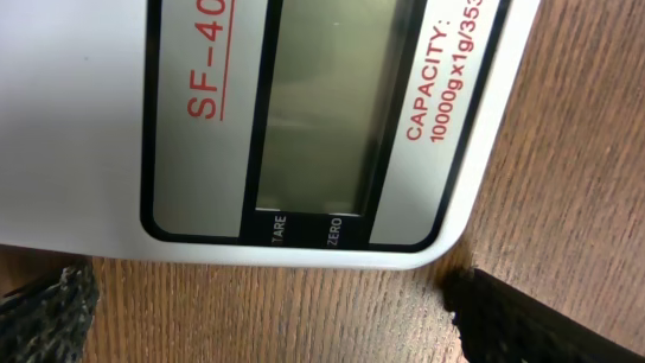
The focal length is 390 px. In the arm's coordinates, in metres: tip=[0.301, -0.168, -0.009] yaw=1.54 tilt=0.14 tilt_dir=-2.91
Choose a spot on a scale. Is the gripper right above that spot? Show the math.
Scale: pixel (193, 100)
Where the gripper would land: (279, 281)
Error right in the picture ≈ -0.014 m
Error up in the picture ≈ 0.050 m
Picture right, in the arm's axes = (cos(yaw), sin(yaw)) = (cos(1.54), sin(1.54)) = (0.031, 1.000)
Picture up, in the arm's axes = (-sin(yaw), cos(yaw)) = (-1.000, 0.031)
Move = error right × picture right + error up × picture up = -0.014 × (0.031, 1.000) + 0.050 × (-1.000, 0.031) = (-0.050, -0.012) m
Goal = tip + move = (0.301, -0.168) + (-0.050, -0.012) = (0.251, -0.180) m
Length of the move = √((-0.050)² + (-0.012)²) = 0.051 m
Lined up (within 0.02 m)? 0.051 ≥ 0.02, so no
